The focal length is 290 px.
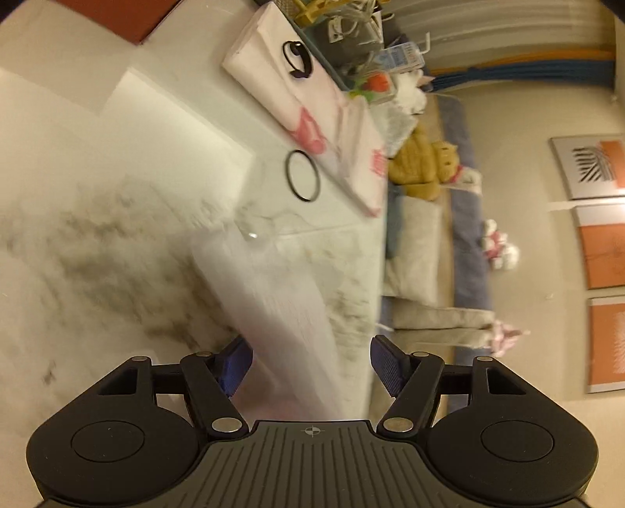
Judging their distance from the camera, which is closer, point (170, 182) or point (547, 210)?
point (170, 182)

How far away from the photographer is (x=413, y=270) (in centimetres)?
122.2

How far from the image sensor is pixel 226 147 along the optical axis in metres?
0.21

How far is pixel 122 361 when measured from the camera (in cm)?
13.6

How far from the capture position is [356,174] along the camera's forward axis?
0.35 m

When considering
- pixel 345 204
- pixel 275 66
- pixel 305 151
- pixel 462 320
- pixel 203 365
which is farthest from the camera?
pixel 462 320

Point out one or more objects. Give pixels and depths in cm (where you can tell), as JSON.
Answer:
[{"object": "yellow plush toy", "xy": [423, 167], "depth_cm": 135.3}, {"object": "bag", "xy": [281, 308]}]

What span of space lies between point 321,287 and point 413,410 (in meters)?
0.25

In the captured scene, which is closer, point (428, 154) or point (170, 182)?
point (170, 182)

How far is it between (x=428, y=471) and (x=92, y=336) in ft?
0.53

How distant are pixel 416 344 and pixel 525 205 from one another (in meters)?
1.06

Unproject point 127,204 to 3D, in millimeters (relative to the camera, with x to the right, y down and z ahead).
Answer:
(-107, -38, 144)

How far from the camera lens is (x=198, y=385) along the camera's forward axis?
75 millimetres

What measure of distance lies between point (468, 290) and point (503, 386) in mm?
1359

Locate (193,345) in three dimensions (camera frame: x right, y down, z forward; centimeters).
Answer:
(-7.8, 4.9, 17.8)

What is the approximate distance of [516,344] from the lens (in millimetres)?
1231

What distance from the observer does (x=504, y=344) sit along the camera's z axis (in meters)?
1.21

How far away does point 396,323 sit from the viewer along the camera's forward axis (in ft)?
4.33
